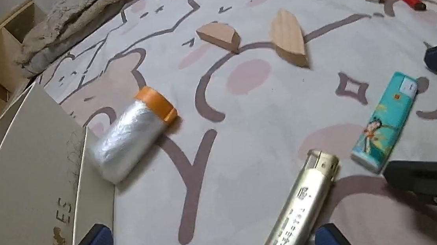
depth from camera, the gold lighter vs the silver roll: closer
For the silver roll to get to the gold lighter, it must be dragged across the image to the right.
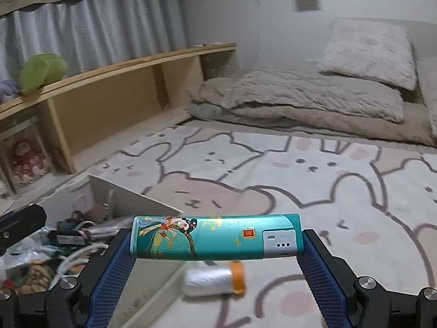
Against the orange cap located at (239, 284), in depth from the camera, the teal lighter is closer.
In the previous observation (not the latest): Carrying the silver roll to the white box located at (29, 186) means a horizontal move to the left in the frame.
